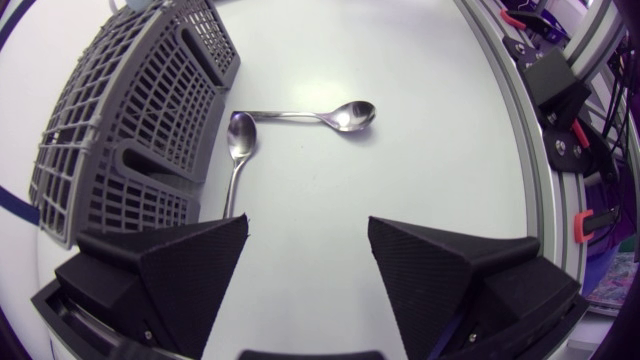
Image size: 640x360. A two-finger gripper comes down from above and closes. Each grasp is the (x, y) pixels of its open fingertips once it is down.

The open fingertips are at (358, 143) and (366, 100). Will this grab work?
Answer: Yes

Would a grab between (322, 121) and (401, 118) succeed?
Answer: No

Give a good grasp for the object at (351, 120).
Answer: [[361, 88], [363, 157]]

